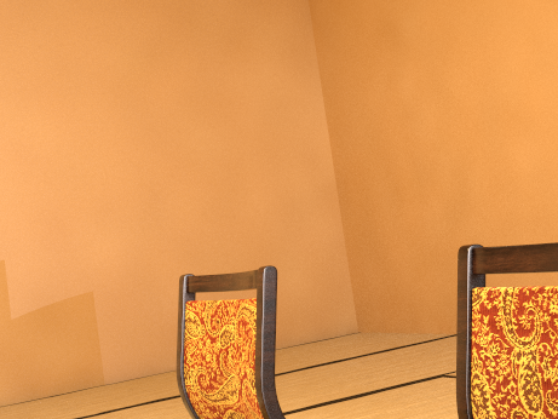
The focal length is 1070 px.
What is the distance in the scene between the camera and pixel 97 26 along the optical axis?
18.3ft

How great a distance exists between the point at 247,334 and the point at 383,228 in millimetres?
3504

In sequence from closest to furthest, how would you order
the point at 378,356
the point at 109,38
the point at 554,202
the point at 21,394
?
the point at 554,202 < the point at 378,356 < the point at 21,394 < the point at 109,38

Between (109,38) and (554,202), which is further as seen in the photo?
(109,38)

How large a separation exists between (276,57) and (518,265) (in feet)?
15.1

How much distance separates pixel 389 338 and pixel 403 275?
34 centimetres

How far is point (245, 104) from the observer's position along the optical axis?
592cm

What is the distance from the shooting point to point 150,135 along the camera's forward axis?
5658 mm

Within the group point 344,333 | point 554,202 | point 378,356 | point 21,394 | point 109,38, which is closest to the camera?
point 554,202

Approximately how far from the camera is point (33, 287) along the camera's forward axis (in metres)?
5.31

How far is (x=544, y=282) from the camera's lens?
4644mm

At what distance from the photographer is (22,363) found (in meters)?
5.26

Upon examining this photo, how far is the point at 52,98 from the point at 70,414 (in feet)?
5.61

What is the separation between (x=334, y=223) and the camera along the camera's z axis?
6.10 metres

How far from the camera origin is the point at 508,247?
155cm

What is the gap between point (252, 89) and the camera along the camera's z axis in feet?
19.5

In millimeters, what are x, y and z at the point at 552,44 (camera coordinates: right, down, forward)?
(1137, -687, 4418)

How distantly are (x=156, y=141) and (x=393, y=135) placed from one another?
1.25 meters

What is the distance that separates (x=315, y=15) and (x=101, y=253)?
1844 mm

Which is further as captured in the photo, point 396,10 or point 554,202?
point 396,10

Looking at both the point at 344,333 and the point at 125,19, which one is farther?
the point at 344,333

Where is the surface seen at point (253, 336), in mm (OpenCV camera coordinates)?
(-53, 265, 2254)

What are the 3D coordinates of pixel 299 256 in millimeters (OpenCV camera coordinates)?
(116, 260, 5985)
